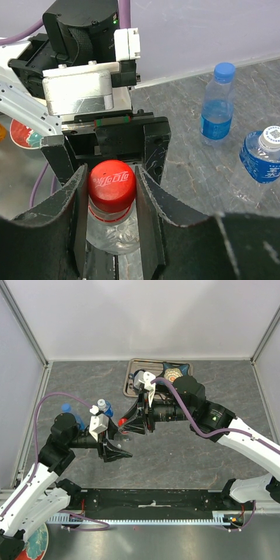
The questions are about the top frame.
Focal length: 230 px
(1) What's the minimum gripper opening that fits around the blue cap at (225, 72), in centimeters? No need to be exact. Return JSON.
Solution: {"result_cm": 3}
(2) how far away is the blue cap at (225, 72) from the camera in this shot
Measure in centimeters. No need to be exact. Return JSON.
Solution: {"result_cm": 37}
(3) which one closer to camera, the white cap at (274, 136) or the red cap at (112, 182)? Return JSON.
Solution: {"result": "red cap"}
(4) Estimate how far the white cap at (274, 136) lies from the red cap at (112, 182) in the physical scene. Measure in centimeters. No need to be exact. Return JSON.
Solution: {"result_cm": 29}
